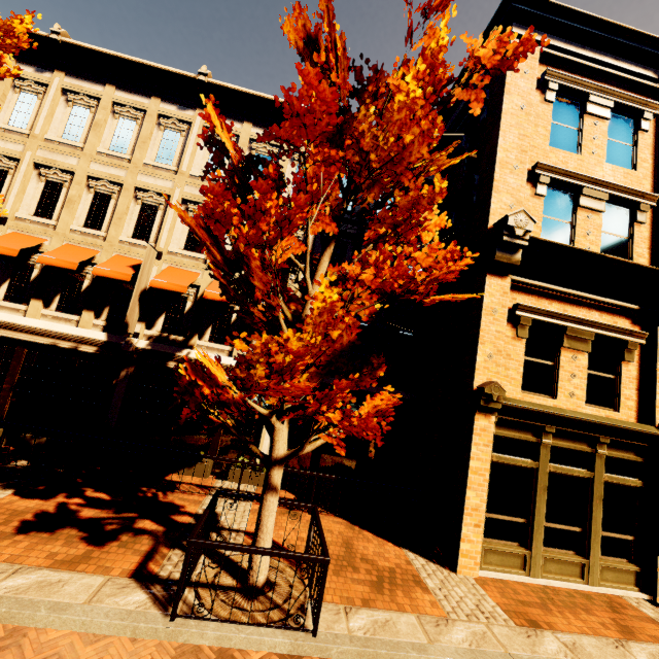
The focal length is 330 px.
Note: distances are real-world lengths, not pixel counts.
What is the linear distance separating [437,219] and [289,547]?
25.4ft

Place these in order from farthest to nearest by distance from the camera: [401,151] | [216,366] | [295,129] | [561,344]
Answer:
[561,344] → [401,151] → [216,366] → [295,129]

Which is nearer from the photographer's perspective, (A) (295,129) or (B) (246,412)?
(A) (295,129)

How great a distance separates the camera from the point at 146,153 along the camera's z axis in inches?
473

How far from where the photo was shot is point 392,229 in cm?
609

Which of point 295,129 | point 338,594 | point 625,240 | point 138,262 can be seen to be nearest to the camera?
point 295,129

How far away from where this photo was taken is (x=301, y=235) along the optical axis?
40.3 feet

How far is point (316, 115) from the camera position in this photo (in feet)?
13.0

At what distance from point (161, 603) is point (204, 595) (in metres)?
0.61

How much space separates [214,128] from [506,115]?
8.25m

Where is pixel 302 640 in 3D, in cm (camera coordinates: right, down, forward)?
(-37, 427, 452)

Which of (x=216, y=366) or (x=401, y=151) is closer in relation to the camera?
(x=216, y=366)

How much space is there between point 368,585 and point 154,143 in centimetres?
1489

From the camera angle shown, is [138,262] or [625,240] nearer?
[625,240]

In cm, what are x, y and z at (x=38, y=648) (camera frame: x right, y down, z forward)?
(-341, 374, 386)

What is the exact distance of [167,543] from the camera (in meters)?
6.29

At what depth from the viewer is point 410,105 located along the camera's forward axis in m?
5.04

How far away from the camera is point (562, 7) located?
9.23 meters

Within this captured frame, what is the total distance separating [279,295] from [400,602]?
5801 millimetres

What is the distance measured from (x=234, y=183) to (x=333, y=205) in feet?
5.65

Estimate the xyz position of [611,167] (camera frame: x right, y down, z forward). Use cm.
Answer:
(814, -469, 952)

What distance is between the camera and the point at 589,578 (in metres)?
7.72

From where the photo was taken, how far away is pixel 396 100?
5.02 metres
